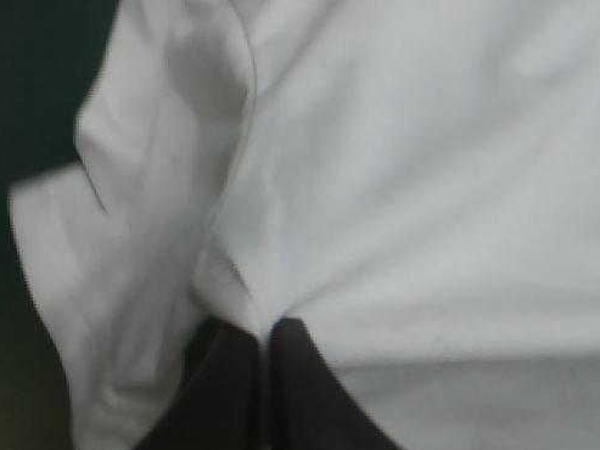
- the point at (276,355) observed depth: 10 cm
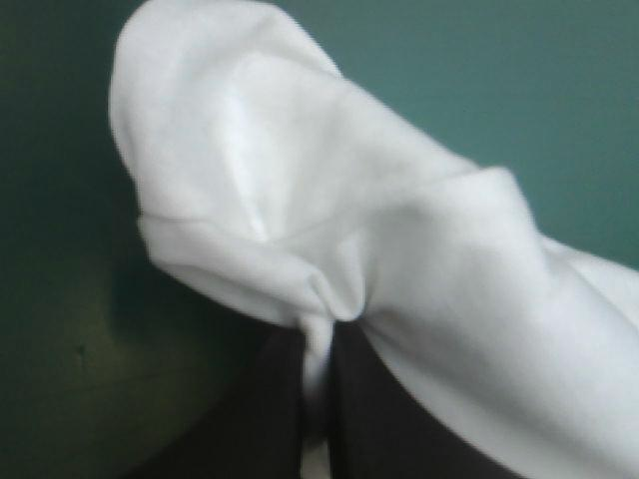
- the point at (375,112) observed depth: 12 cm
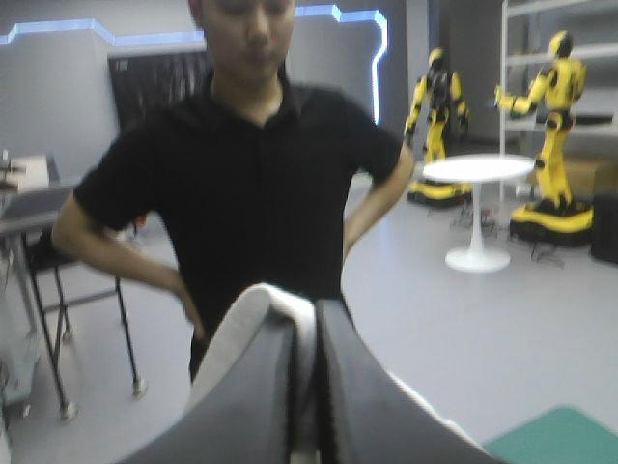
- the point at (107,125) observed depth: 405 cm
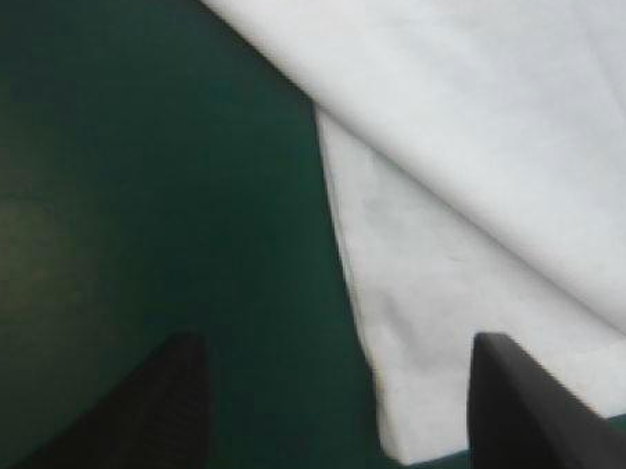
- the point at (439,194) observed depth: 20 cm
